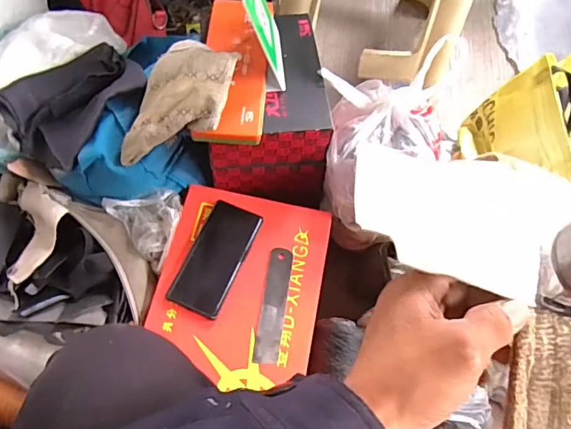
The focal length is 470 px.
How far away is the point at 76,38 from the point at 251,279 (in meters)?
0.431

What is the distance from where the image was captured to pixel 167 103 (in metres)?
0.564

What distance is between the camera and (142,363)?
0.300 meters

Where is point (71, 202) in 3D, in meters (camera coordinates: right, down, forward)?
(-0.301, -0.017, 0.635)

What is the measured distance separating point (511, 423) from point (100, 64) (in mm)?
619

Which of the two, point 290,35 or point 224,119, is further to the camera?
point 290,35

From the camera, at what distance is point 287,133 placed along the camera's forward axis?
630 mm

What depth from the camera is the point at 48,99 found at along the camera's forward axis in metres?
0.613

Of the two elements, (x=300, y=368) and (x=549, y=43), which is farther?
(x=549, y=43)

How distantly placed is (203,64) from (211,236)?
323 millimetres

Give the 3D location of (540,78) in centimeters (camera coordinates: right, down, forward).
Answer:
(33.7, -18.1, 64.9)

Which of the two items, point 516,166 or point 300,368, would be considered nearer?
point 516,166

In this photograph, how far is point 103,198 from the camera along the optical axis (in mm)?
637

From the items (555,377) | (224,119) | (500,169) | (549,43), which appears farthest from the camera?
(549,43)

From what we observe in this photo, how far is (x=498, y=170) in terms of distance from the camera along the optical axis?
1.256ft

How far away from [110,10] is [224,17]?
0.912 ft

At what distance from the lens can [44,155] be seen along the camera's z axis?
0.607 metres

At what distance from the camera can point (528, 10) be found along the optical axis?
107.1 cm

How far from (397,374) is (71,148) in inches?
20.20

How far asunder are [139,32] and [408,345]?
73.7 cm

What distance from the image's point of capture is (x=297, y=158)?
0.672 meters

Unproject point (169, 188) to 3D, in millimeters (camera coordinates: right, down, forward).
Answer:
(-171, -39, 677)

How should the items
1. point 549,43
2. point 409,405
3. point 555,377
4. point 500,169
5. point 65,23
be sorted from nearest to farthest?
point 409,405
point 555,377
point 500,169
point 65,23
point 549,43
